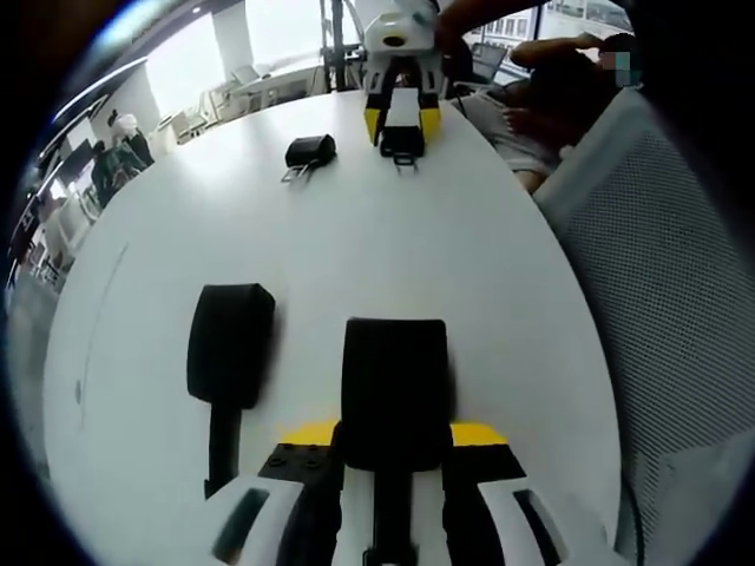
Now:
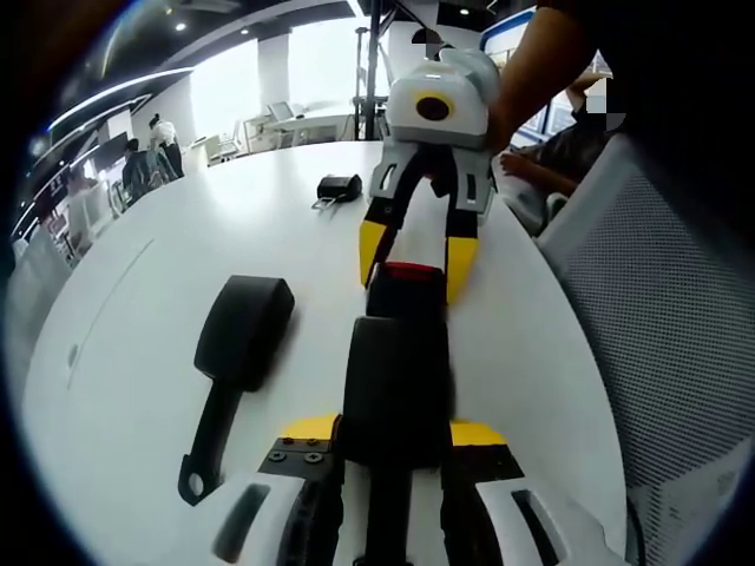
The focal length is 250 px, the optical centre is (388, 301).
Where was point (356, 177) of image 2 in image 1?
[328, 137]
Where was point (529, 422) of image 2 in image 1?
[532, 410]
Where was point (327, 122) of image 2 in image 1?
[295, 77]
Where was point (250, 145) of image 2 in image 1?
[218, 113]
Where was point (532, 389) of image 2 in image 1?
[536, 374]
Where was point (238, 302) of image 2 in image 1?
[217, 317]
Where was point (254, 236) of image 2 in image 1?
[225, 223]
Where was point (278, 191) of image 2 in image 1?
[246, 164]
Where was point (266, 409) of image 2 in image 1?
[267, 424]
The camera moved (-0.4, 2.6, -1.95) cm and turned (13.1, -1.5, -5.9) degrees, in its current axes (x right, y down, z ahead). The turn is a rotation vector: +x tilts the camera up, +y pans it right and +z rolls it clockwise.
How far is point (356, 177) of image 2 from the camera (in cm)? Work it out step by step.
In image 1: (328, 137)
Lens distortion: too large to triangulate
Depth ≈ 29.2 cm
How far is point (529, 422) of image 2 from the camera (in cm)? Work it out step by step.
In image 1: (532, 410)
Lens distortion: too large to triangulate
Depth ≈ 11.8 cm
